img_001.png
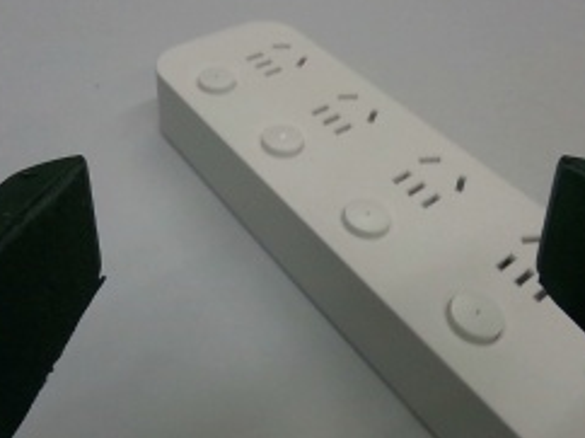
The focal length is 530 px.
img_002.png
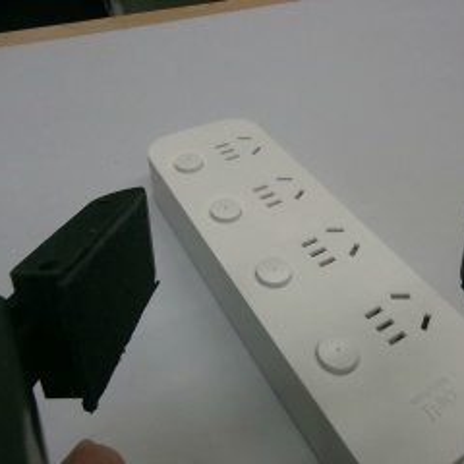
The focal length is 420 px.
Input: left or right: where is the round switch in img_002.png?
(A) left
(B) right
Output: B
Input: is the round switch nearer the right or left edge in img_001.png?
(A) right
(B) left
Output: A
